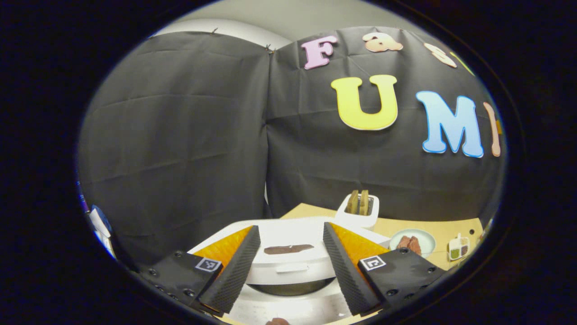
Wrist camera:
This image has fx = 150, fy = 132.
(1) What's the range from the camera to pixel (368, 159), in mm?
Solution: 599 millimeters
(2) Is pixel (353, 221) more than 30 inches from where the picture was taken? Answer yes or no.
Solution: No
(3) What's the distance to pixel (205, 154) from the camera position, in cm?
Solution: 70.4 centimeters
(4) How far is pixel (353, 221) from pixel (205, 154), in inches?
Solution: 31.0 inches
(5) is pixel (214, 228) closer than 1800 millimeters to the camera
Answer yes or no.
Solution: Yes
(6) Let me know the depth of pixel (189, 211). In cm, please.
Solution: 64.6 centimeters
